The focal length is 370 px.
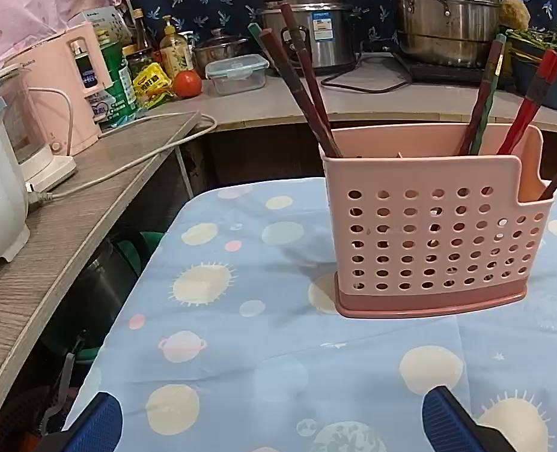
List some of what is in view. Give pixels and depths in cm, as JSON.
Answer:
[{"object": "table", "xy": [268, 374], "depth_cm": 27.1}]

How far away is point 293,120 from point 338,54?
1.157ft

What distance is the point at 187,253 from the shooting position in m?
0.422

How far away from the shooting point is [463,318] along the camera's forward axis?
0.283 metres

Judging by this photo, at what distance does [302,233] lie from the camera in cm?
41.7

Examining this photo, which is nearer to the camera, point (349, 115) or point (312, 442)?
point (312, 442)

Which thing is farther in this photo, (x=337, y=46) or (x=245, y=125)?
(x=337, y=46)

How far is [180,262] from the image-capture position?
16.13 inches

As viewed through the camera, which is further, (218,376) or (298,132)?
(298,132)

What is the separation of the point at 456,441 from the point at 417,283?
21.1 centimetres

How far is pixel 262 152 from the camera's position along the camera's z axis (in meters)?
0.834

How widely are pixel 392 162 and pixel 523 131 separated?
98 millimetres

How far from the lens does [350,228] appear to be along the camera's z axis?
26.2 cm

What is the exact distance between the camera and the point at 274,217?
45.5cm

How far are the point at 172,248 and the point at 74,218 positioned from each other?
130 millimetres

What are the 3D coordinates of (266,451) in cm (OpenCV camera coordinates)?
(-0.8, 15.2, 21.7)

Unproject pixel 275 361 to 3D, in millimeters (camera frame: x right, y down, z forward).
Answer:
(-2, 107, 280)

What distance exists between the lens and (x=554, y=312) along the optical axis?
0.263 metres
